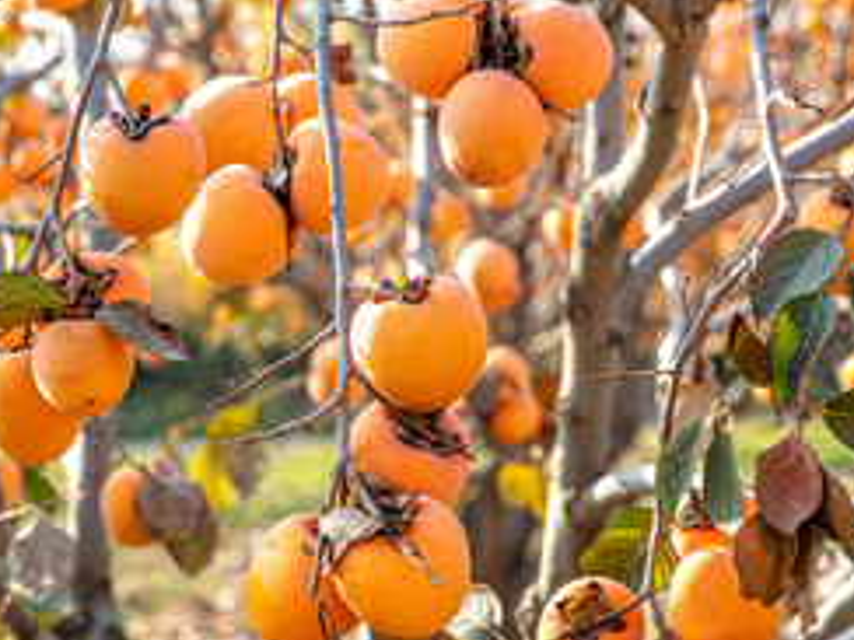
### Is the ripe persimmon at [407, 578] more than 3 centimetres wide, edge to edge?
Yes

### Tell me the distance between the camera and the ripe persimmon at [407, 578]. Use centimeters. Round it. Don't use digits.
Ninety-one centimetres

